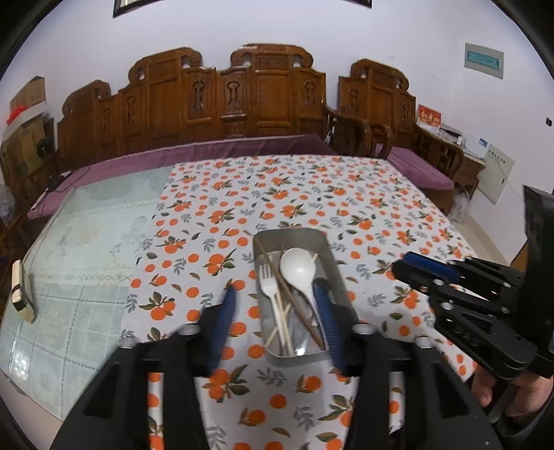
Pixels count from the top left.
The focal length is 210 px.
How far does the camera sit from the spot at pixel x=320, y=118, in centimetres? 123.7 cm
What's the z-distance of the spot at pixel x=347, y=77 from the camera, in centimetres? 110.6 cm
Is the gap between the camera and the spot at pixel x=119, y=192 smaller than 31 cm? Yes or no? no
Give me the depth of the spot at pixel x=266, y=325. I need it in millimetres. 286 mm
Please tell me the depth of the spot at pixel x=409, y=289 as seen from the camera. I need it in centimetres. 33.4 cm
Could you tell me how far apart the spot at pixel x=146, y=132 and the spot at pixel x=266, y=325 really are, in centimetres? 141.9 cm
